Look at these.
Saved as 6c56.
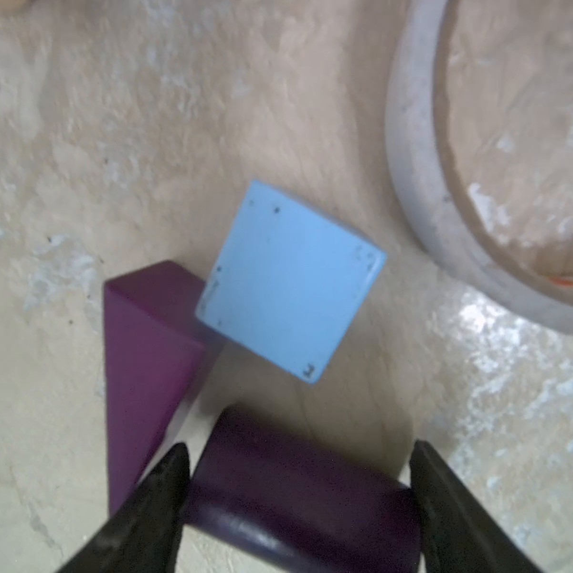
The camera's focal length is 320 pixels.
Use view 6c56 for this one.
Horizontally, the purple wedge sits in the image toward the left.
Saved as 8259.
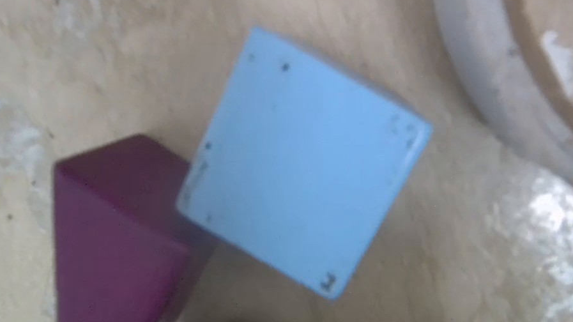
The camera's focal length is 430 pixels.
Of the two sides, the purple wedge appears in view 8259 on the left.
